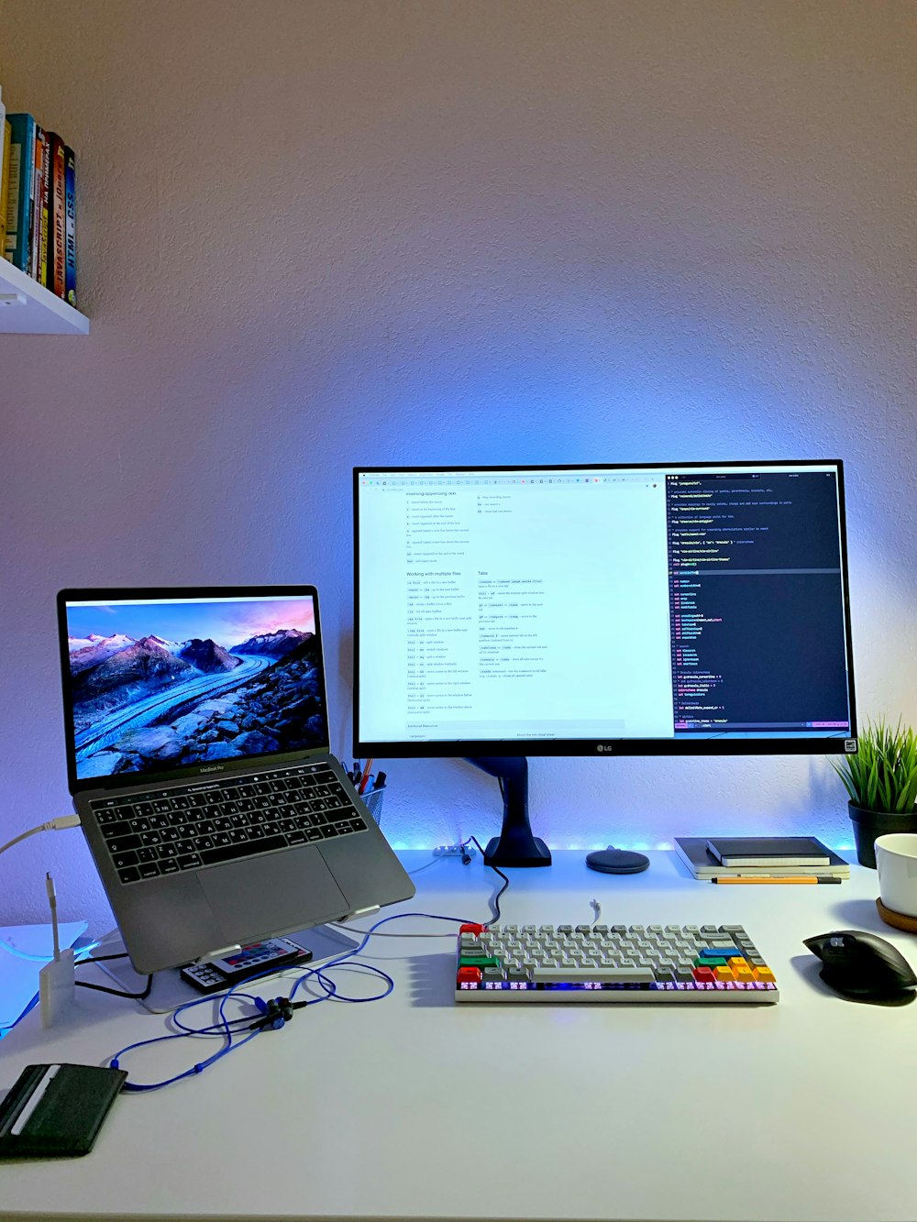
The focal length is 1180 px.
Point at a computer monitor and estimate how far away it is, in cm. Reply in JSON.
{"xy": [600, 617], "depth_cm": 146.6}
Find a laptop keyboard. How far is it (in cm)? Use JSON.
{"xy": [226, 820], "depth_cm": 125.8}
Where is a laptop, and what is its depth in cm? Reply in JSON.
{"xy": [212, 769], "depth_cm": 130.2}
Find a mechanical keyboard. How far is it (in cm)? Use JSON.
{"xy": [612, 963], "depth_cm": 111.7}
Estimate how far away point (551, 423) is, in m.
1.59
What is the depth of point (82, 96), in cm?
158.2
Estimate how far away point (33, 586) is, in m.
1.58
